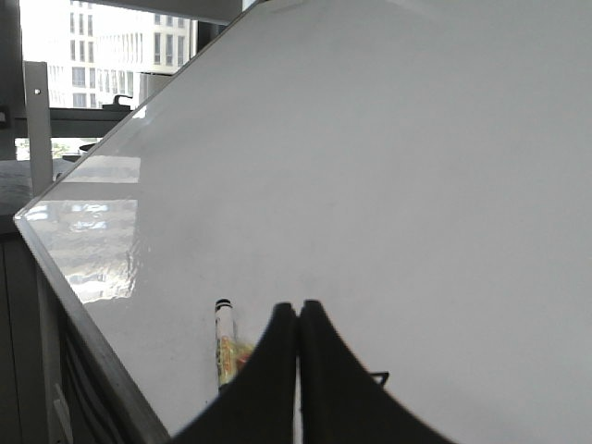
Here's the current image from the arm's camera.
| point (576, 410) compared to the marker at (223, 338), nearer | point (576, 410) |
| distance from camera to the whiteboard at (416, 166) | 16.3 in |
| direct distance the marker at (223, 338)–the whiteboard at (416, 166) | 9.0 in |
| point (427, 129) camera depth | 17.3 in |
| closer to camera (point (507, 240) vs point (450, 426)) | point (450, 426) |
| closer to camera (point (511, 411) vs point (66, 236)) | point (511, 411) |
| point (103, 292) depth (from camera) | 21.5 in |
